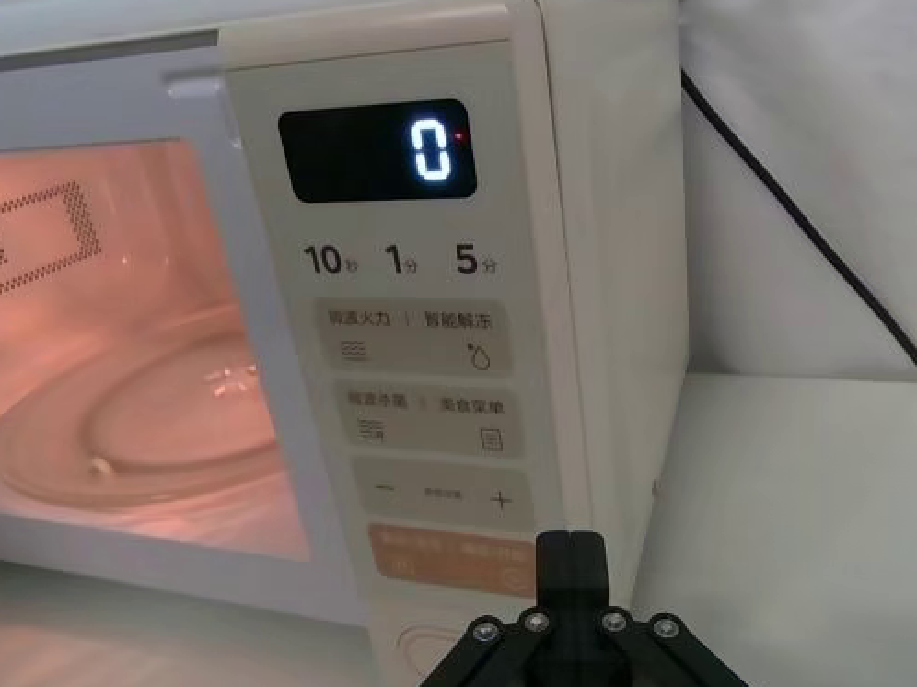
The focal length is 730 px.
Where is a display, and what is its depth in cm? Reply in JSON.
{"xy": [389, 150], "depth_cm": 18.0}
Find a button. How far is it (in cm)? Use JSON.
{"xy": [396, 489], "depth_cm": 22.6}
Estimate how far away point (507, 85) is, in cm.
16.5
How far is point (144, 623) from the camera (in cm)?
33.8
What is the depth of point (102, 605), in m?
0.353
